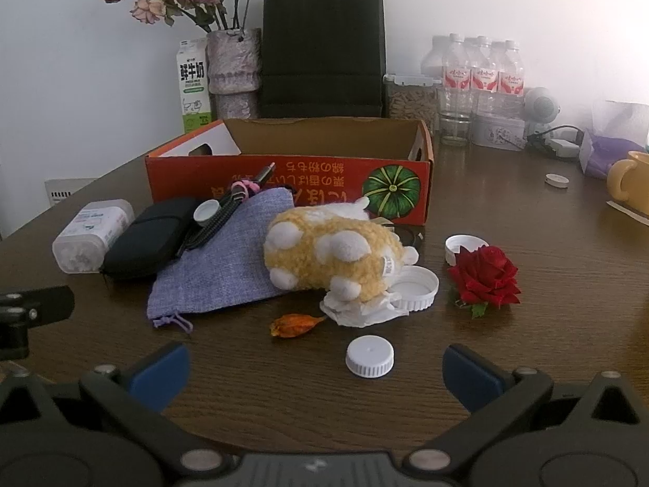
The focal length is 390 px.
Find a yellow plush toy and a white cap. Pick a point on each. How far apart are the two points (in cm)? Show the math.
Yellow plush toy: pixel (329, 247), depth ~ 25.5 cm
White cap: pixel (369, 356), depth ~ 23.3 cm
Offset across the image ~ 7.1 cm
Depth offset = 25.5 - 23.3 = 2.2 cm
Straight-line distance = sqrt(offset across the image**2 + depth offset**2) = sqrt(7.1**2 + 2.2**2) = 7.4 cm
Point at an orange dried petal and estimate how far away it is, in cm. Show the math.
Location: (291, 325)
Edges: (270, 325), (314, 325)
Size in pixels = 314 - 270 = 44 px
Physical size ~ 3.0 cm
Depth = focal length * physical size / size in pixels = 390 * 3.0 / 44 = 26.6 cm
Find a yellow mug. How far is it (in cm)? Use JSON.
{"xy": [643, 181], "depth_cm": 42.0}
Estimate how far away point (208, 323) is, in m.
0.281
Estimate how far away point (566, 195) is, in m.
0.487
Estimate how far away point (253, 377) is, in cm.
23.4
